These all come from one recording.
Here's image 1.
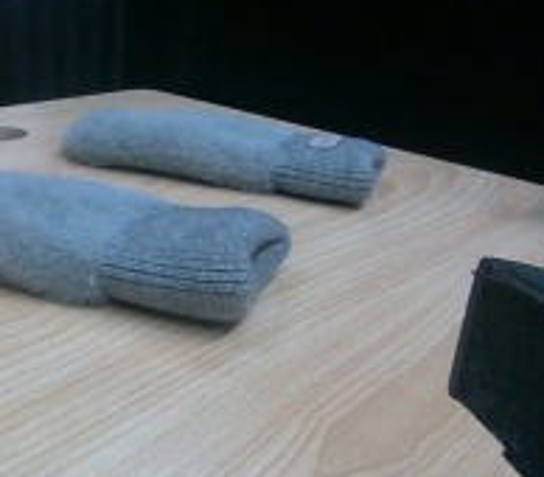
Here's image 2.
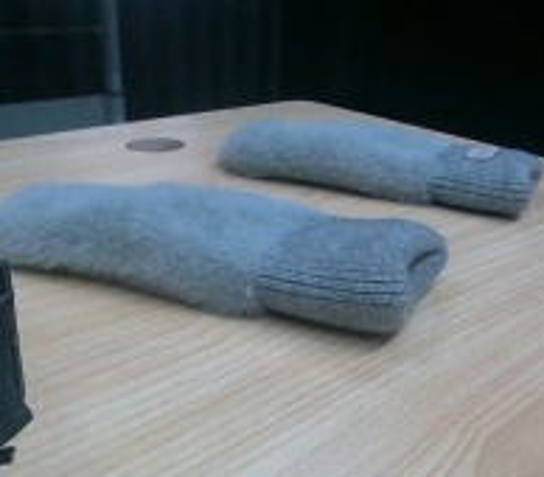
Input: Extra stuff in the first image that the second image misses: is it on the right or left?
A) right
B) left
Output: A) right
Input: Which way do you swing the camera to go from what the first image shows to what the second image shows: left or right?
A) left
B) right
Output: A) left
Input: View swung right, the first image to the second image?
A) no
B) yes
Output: A) no
